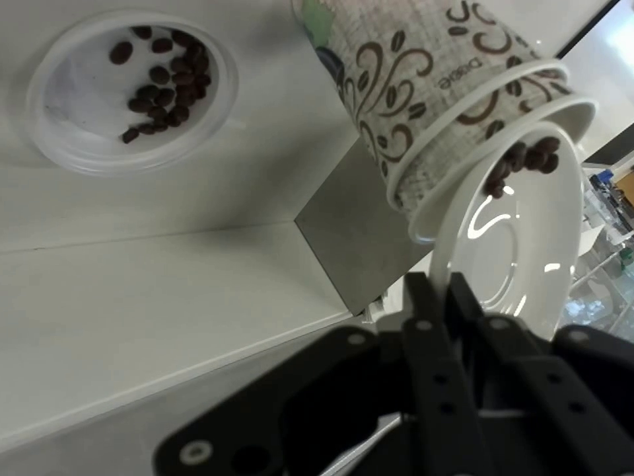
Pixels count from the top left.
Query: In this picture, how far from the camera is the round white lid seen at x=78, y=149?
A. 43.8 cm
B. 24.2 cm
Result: B
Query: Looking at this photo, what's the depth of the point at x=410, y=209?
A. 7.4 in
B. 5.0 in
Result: A
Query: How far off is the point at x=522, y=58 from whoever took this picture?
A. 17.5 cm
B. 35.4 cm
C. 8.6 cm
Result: A
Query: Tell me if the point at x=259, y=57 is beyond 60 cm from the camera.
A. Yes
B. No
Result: B
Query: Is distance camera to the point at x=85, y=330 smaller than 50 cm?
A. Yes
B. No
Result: A
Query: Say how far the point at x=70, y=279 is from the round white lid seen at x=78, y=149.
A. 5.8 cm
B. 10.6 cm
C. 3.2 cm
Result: B
